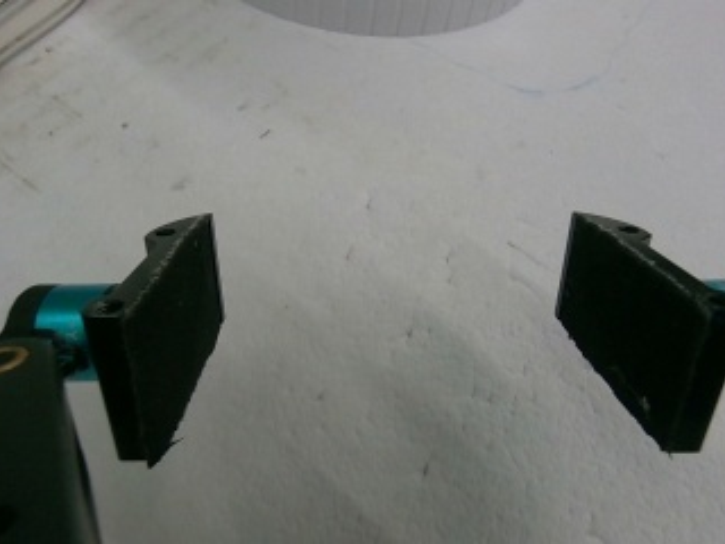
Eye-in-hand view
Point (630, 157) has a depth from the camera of 16.9 cm.
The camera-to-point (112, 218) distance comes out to 13.5 cm.
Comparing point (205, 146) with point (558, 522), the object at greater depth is point (205, 146).
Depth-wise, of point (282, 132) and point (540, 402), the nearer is point (540, 402).
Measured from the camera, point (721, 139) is 17.9 cm away.
